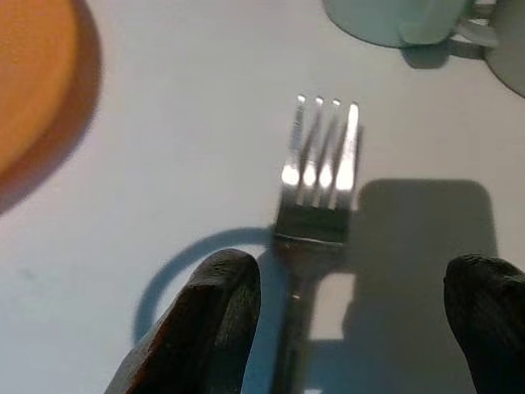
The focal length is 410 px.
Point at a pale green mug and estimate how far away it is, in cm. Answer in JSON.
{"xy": [382, 22], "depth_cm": 18.7}
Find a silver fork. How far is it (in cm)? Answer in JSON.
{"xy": [319, 170], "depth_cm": 16.2}
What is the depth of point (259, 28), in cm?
20.8
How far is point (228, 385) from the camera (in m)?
0.078
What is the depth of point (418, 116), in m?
0.181
